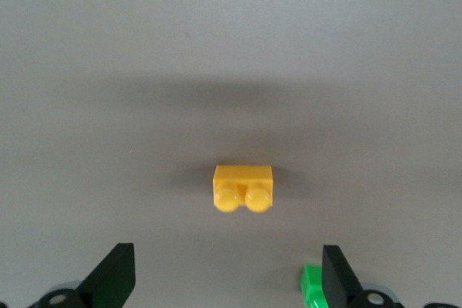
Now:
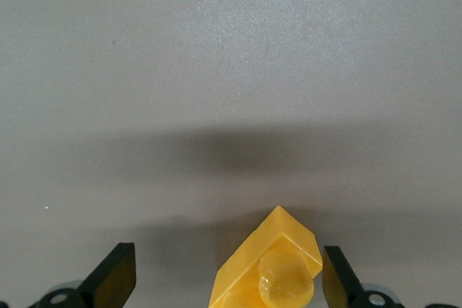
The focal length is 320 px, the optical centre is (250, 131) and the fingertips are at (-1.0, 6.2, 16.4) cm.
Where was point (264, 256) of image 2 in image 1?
[254, 187]
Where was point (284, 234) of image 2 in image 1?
[268, 181]
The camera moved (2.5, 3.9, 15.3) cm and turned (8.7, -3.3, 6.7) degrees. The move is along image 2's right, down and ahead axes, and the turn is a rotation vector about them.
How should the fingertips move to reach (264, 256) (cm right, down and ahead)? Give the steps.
Same point in image 1: (254, 187)
Lens distortion: small
Corrected for the turn = (254, 187) rotated by (-8.7, 3.3, -6.7) degrees = (283, 237)
Disparity in x = 283 - 264 = 19 px
Pixels from centre = 283 - 250 = 33 px
Depth = (focal length * move right - pixels from centre * move ahead) / disparity = (320 * 2.5 - 33 * 15.3) / 19 = (800 - 504.9) / 19 = 295.1 / 19 = 15.5 cm
Right of the camera = (x - centre x) * depth / focal length = (264 - 250) * 15.5 / 320 = 0.7 cm
Down from the camera = (y - centre y) * depth / focal length = (256 - 131) * 15.5 / 320 = 6.1 cm
Offset = (right, down, depth) - fingertips = (0.7, 6.1, 15.5) - (-1.0, 6.2, 16.4) = (1.7, -0.1, -0.9) cm
If I closed now, would that point be between the fingertips? yes
